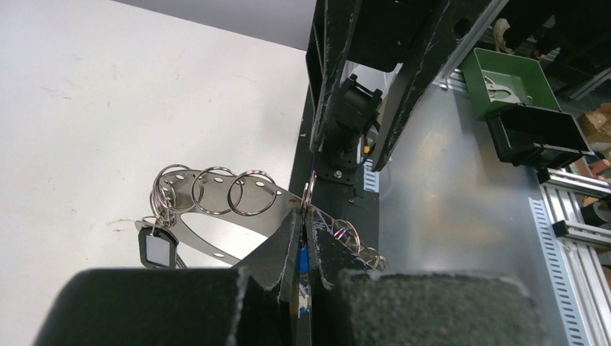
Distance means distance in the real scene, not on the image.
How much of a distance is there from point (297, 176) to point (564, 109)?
254.9cm

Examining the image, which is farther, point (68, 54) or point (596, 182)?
point (596, 182)

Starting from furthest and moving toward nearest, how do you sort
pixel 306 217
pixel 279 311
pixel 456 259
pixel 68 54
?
pixel 68 54, pixel 456 259, pixel 306 217, pixel 279 311

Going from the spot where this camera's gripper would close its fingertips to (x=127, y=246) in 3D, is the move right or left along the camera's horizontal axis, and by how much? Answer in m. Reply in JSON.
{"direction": "left", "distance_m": 0.260}

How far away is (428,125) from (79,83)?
2.304 ft

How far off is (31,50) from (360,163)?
2.139 feet

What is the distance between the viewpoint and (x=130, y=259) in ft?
1.431

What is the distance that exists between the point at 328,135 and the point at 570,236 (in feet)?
1.701

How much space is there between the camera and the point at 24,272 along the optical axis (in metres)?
0.403

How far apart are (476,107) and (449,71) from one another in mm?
117

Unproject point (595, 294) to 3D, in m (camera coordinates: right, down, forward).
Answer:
(0.531, 0.220, 0.574)

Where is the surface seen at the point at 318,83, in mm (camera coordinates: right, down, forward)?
(5, -58, 197)

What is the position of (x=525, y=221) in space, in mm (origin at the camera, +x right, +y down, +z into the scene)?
(436, 92, 625)

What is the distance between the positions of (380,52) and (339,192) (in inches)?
14.83

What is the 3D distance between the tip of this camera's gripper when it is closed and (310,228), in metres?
0.035

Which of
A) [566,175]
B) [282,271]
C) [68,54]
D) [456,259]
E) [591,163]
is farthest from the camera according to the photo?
[591,163]

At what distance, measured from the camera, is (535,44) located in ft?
6.603

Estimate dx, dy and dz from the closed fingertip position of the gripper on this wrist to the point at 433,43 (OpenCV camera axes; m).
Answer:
(0.062, -0.083, 0.003)

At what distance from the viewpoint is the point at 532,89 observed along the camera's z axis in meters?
0.801

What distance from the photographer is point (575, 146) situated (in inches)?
26.22

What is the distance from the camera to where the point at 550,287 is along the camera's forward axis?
0.560 meters

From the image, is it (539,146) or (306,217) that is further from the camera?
(539,146)

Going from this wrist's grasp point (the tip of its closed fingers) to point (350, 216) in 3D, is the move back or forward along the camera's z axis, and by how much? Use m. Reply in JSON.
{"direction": "forward", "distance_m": 0.391}

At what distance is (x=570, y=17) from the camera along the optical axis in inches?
56.51

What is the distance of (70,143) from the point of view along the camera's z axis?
50.5 centimetres

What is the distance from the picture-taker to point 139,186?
49.2 centimetres

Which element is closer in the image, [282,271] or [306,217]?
[282,271]
